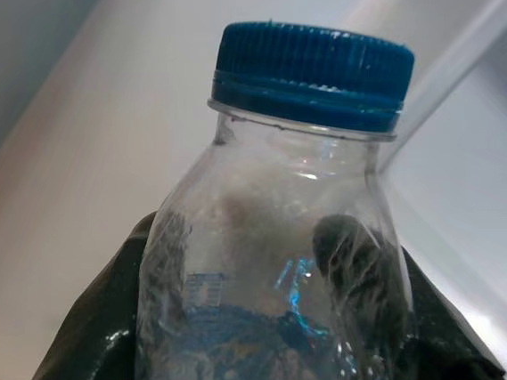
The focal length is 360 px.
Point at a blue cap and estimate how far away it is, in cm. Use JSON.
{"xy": [327, 77], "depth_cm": 5.8}
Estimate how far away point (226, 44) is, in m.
0.07
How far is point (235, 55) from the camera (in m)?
0.06
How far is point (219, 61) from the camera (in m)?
0.07
